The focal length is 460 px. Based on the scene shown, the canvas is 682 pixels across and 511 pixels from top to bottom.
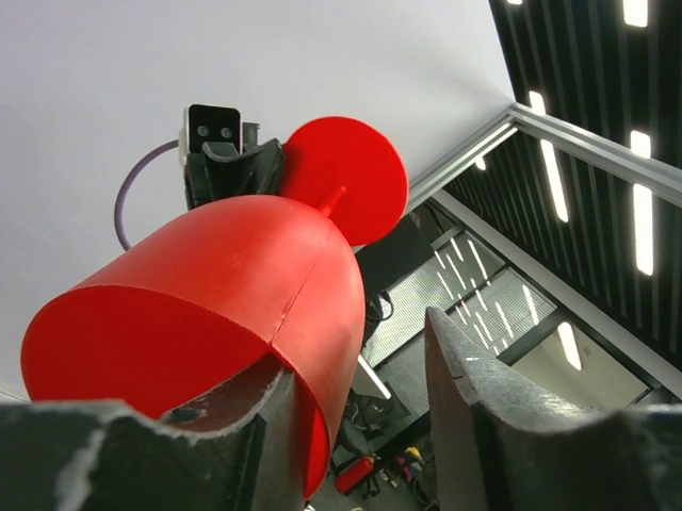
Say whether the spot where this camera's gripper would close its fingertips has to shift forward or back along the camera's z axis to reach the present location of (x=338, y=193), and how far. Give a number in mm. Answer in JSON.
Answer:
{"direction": "forward", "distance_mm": 90}

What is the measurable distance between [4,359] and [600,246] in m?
3.311

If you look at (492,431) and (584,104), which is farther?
(584,104)

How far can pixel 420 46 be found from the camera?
2.232 ft

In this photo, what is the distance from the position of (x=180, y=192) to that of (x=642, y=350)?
3710 millimetres

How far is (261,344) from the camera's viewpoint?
11.5 cm

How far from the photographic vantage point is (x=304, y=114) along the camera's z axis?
67.0 centimetres

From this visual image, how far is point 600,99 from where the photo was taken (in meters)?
2.210

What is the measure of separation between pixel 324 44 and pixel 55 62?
31.5 centimetres

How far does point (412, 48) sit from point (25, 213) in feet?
1.856

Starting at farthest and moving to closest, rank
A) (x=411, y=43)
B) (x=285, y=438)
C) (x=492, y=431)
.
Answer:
(x=411, y=43), (x=285, y=438), (x=492, y=431)

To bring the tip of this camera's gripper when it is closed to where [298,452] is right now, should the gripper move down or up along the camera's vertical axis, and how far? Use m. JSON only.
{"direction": "down", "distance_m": 0.023}

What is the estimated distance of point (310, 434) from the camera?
11.3 cm

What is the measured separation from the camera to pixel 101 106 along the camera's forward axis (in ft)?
1.880

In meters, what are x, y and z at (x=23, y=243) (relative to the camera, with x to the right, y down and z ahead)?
(-0.404, -0.016, 0.623)

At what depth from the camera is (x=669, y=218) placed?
91.23 inches

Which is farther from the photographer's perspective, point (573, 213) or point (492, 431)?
point (573, 213)

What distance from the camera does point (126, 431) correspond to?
0.039 m

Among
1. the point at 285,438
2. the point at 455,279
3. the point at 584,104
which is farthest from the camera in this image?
the point at 455,279

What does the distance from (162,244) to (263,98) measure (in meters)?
0.541

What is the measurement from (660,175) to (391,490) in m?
3.918

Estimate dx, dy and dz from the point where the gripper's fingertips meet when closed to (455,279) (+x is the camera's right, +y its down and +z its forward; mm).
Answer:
(1151, 223, 4422)

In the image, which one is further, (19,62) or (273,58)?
(273,58)

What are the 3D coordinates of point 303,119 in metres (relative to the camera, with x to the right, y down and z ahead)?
(-0.053, -0.196, 0.673)

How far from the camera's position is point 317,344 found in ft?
0.408

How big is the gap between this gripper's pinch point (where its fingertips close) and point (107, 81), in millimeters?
547

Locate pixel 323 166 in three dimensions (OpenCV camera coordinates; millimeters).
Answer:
(-8, -46, 241)
